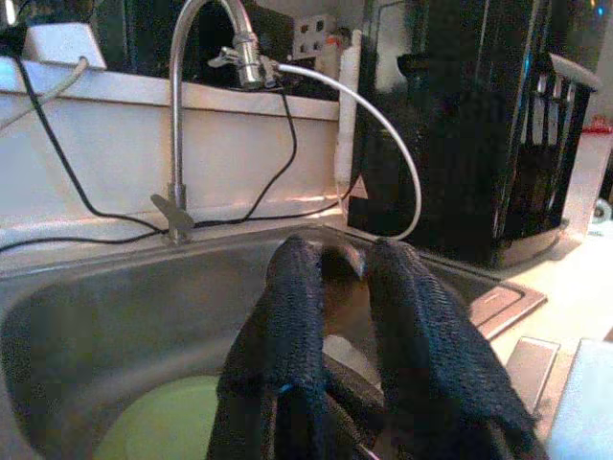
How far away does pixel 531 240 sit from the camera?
1.959 ft

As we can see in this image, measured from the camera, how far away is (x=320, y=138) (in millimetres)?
814

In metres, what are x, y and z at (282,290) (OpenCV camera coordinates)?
(-0.005, 0.011, 0.075)

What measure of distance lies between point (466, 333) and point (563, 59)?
0.595 metres

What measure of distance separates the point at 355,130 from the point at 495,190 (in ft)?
0.871

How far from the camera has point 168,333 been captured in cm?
55.6

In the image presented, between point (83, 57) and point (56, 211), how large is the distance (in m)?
0.204

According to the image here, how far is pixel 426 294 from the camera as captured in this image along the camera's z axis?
7.1 cm

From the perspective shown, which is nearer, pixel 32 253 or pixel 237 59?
pixel 237 59

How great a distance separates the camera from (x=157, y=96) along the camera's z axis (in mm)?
547

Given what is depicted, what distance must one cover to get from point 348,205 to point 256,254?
210 millimetres

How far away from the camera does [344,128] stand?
0.720 m

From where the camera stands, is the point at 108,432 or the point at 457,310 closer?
the point at 457,310

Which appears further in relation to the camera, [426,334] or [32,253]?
[32,253]

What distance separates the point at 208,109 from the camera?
2.005 ft

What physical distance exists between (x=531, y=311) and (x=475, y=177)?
0.675ft

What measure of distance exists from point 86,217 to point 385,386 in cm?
57.9

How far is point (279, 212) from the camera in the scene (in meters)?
0.768

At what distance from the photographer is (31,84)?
0.408 metres

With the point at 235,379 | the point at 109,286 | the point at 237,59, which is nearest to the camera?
the point at 235,379

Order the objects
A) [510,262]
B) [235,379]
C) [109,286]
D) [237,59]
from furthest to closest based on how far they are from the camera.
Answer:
1. [510,262]
2. [109,286]
3. [237,59]
4. [235,379]

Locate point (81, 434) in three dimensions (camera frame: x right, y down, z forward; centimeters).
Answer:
(-26.3, 23.3, 44.1)

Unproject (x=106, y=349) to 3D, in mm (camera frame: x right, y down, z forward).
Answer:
(-261, 150, 492)
